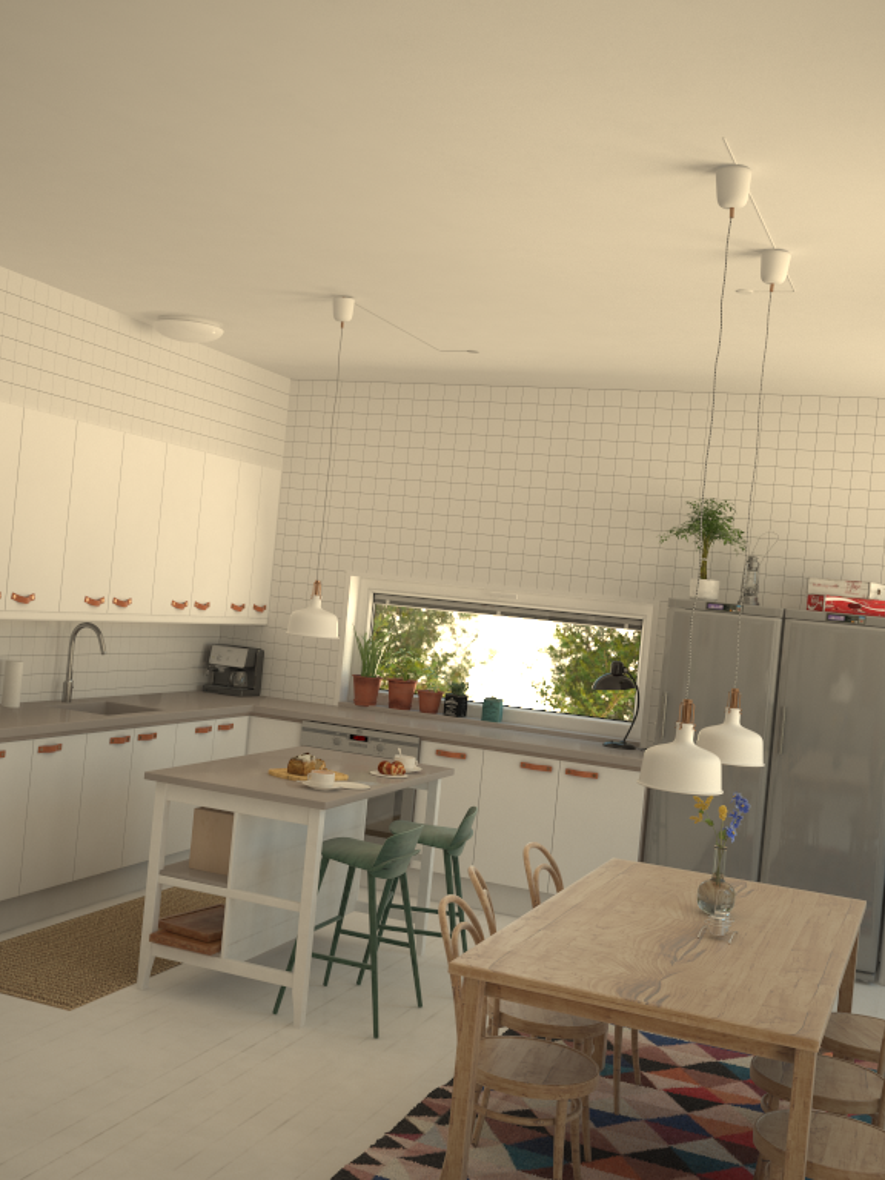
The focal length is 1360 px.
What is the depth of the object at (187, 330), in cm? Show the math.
Edges: (152, 324), (222, 334)
Real span ≈ 35.2 cm
Span in the image = √((222 - 152)² + (334 - 324)²) = 71 px
Depth = focal length · real span / span in the image = 1360 · 35.2 / 71 = 674.3 cm
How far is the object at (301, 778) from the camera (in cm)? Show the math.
Edges: (268, 773), (349, 777)
Real span ≈ 33.7 cm
Span in the image = √((349 - 268)² + (777 - 773)²) = 81 px
Depth = focal length · real span / span in the image = 1360 · 33.7 / 81 = 565.8 cm
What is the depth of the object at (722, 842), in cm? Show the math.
Edges: (734, 794), (716, 915)
Real span ≈ 38.6 cm
Span in the image = √((734 - 716)² + (915 - 794)²) = 122 px
Depth = focal length · real span / span in the image = 1360 · 38.6 / 122 = 430.3 cm
